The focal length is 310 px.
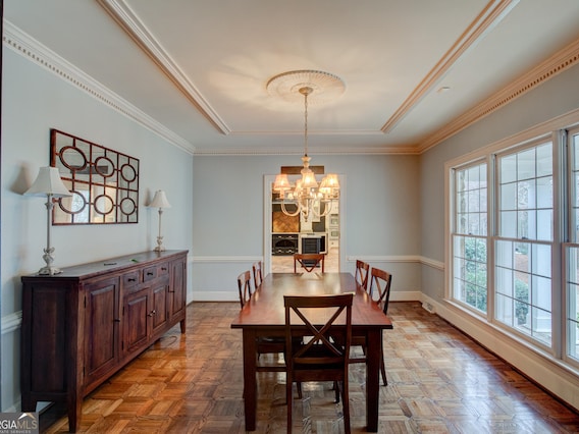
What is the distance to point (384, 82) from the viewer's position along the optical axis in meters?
2.86

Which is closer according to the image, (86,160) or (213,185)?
(86,160)

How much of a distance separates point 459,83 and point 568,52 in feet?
2.52

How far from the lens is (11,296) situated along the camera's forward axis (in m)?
2.12

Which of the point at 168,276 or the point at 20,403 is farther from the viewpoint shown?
the point at 168,276

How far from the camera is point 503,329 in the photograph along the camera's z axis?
306 centimetres

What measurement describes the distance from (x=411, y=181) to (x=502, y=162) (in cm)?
208

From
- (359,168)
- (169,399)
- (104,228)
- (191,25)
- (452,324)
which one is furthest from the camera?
(359,168)

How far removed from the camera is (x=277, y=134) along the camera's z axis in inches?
178

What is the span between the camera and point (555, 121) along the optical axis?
92.4 inches

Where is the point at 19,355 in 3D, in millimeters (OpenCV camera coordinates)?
(-1829, 938, 2164)

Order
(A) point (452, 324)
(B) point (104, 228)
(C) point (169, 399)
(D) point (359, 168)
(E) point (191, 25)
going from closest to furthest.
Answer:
1. (E) point (191, 25)
2. (C) point (169, 399)
3. (B) point (104, 228)
4. (A) point (452, 324)
5. (D) point (359, 168)

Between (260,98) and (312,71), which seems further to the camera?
(260,98)

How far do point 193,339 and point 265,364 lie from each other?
107 cm

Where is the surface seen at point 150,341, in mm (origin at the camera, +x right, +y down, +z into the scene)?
(-1384, 1245, 3132)

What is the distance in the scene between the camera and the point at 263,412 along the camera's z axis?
229cm

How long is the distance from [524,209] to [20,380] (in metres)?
4.27

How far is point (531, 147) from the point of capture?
2.72 m

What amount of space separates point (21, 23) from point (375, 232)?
4765 mm

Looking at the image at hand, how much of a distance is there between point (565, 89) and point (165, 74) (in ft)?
10.5

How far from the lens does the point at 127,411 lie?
235cm

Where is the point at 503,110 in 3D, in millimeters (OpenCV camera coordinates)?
(2118, -1057, 2990)

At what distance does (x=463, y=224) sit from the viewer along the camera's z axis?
397 cm
